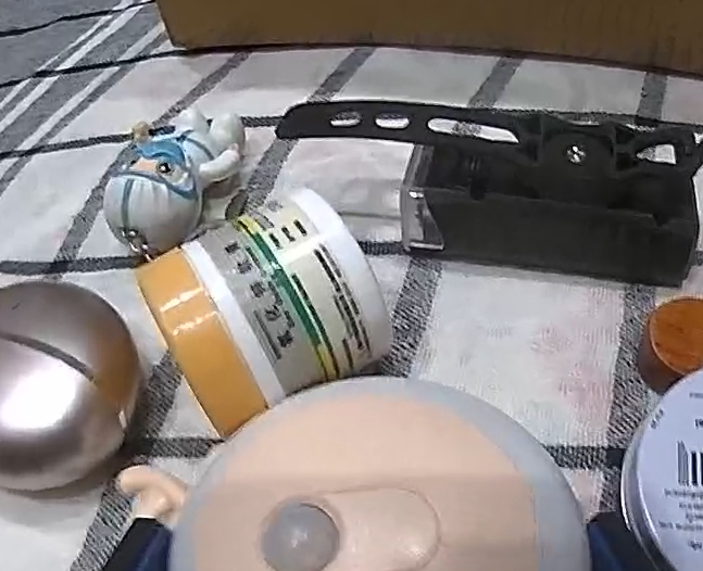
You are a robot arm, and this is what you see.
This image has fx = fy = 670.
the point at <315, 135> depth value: 151 millimeters
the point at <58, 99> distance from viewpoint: 253 millimeters
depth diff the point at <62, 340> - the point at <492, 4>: -70 millimeters
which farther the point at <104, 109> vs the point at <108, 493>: the point at <104, 109>
